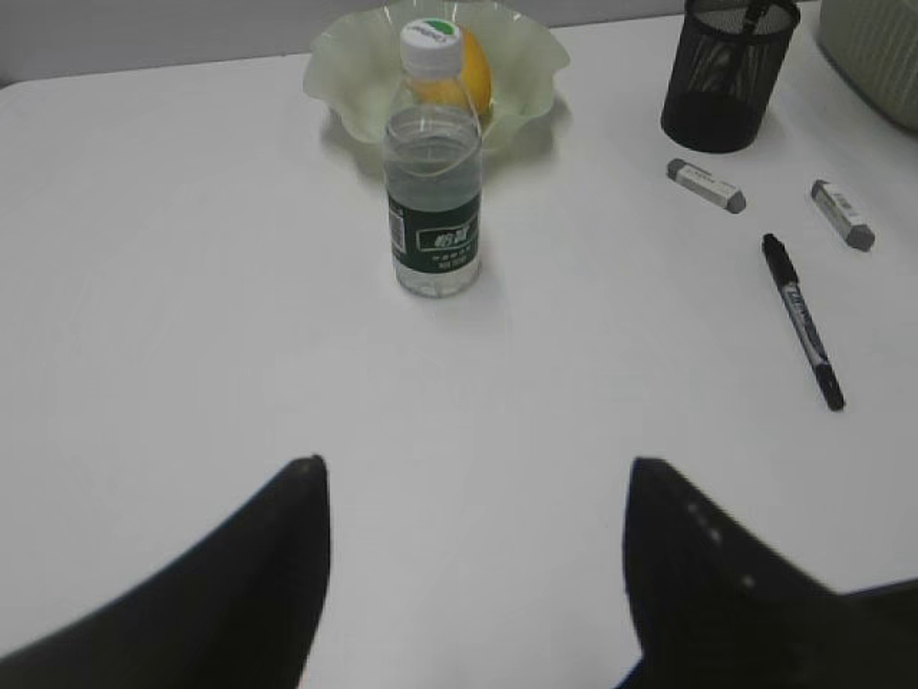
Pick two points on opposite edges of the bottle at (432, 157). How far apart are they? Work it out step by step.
Real size: about 5.5 cm
Opposite edges: (383, 157), (481, 157)
Apparent size = 481 - 383 = 98 px
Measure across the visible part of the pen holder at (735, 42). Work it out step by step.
Real size: about 7.3 cm
Opposite edges: (675, 60), (773, 81)
Apparent size = sqrt((773 - 675)^2 + (81 - 60)^2) = 100 px
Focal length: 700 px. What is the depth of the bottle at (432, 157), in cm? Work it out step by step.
Distance from the camera = focal length * real size / apparent size = 700 * 5.5 / 98 = 39.3 cm
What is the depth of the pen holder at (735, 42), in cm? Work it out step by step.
Distance from the camera = focal length * real size / apparent size = 700 * 7.3 / 100 = 51.1 cm
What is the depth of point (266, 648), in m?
0.090
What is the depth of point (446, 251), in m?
0.435
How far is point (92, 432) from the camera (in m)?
0.403
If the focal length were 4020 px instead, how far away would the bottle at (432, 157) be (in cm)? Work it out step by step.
Distance from the camera = focal length * real size / apparent size = 4020 * 5.5 / 98 = 225.6 cm
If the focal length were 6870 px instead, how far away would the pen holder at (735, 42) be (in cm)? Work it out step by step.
Distance from the camera = focal length * real size / apparent size = 6870 * 7.3 / 100 = 501.5 cm
